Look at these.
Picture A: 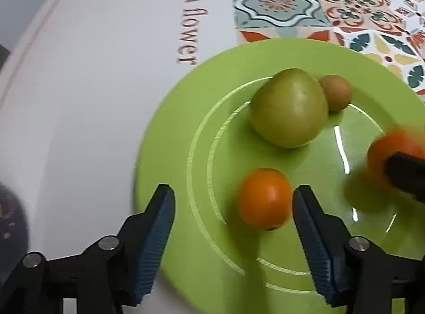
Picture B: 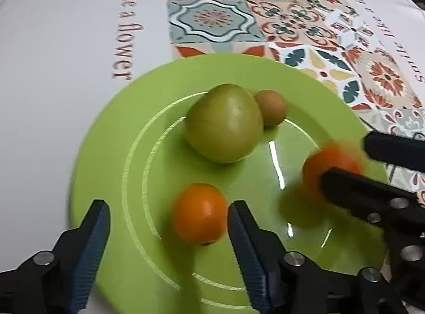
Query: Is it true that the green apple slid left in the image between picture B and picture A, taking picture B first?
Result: no
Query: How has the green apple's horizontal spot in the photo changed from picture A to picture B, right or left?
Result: left
